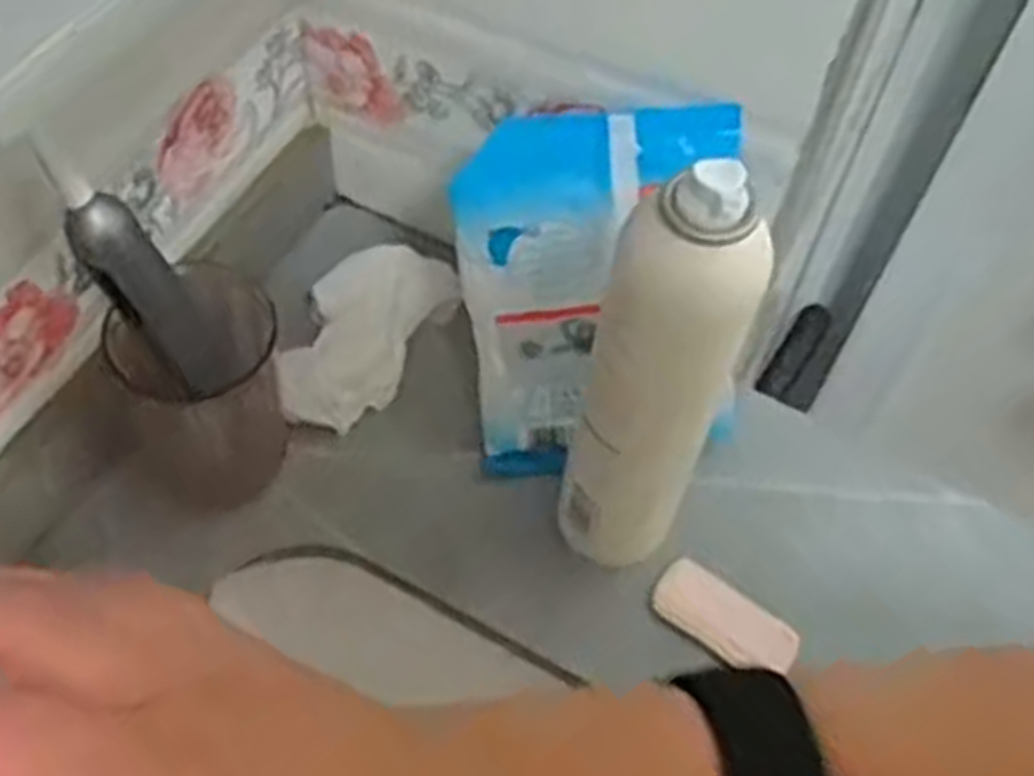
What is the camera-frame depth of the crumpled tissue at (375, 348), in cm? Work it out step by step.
Edge pixels: (414, 250), (291, 423)
Actual size parallel to the image plane ≈ 10.7 cm
Apparent size = √((414 - 291)² + (423 - 250)²) = 212 px
Focal length ≈ 1180 px
Depth = focal length × actual size / apparent size = 1180 × 10.7 / 212 = 59.6 cm
